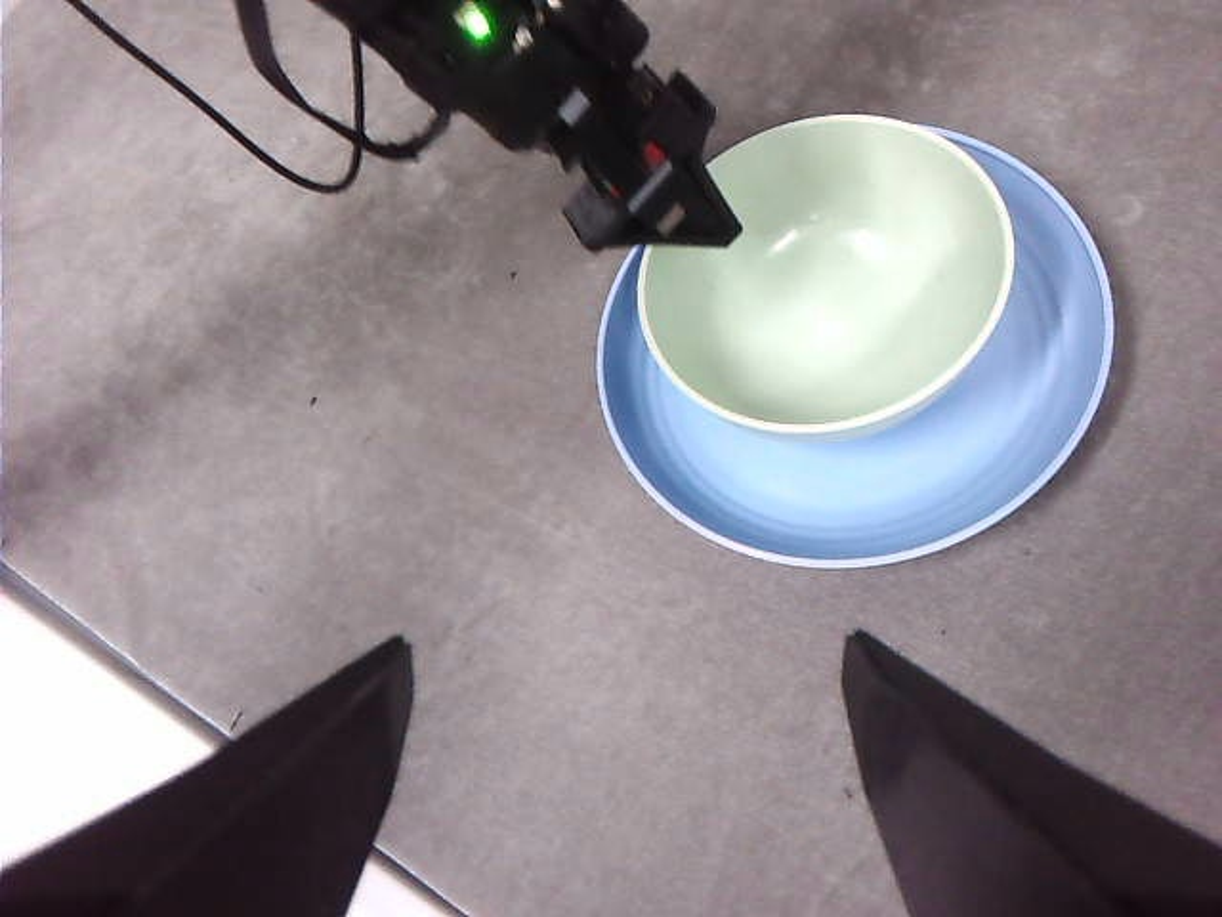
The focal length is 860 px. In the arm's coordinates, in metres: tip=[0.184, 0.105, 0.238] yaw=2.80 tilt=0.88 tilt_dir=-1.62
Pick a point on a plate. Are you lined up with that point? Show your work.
Plate: at (1030, 421)
Spot straight below the gripper: (828, 798)
Error right in the image ≈ 0.089 m
Error up in the image ≈ 0.131 m
Image right, in the arm's axes = (cos(yaw), sin(yaw)) = (cos(2.80), sin(2.80)) = (-0.942, 0.335)
Image up, in the arm's axes = (-sin(yaw), cos(yaw)) = (-0.335, -0.942)
Move = error right × image right + error up × image up = 0.089 × (-0.942, 0.335) + 0.131 × (-0.335, -0.942) = (-0.128, -0.094) m
New position = tip + move = (0.184, 0.105) + (-0.128, -0.094) = (0.056, 0.011) m
Distance to move = √((-0.128)² + (-0.094)²) = 0.159 m
Lined up (within 0.02 m)? 0.159 ≥ 0.02, so no
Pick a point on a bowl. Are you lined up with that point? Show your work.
Bowl: at (820, 266)
Spot straight below the gripper: (828, 798)
Error right in the image ≈ 0.019 m
Error up in the image ≈ 0.221 m
Image right, in the arm's axes = (cos(yaw), sin(yaw)) = (cos(2.80), sin(2.80)) = (-0.942, 0.335)
Image up, in the arm's axes = (-sin(yaw), cos(yaw)) = (-0.335, -0.942)
Move = error right × image right + error up × image up = 0.019 × (-0.942, 0.335) + 0.221 × (-0.335, -0.942) = (-0.092, -0.202) m
New position = tip + move = (0.184, 0.105) + (-0.092, -0.202) = (0.092, -0.097) m
Distance to move = √((-0.092)² + (-0.202)²) = 0.222 m
Lined up (within 0.02 m)? 0.222 ≥ 0.02, so no
